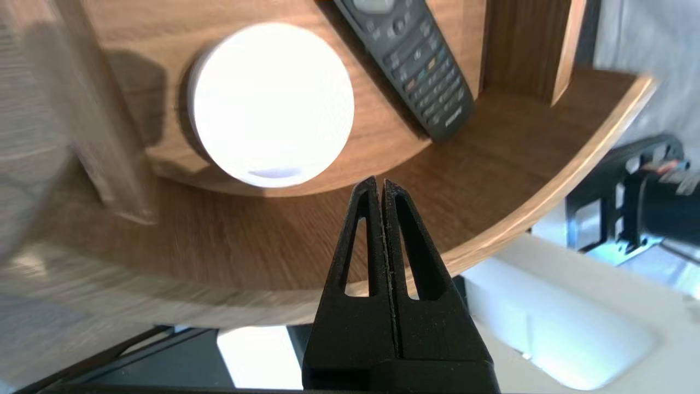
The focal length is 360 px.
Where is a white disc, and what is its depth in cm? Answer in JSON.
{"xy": [270, 88], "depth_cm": 16.9}
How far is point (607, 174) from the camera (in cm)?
41.8
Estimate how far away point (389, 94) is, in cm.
25.6
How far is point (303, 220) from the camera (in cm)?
22.4
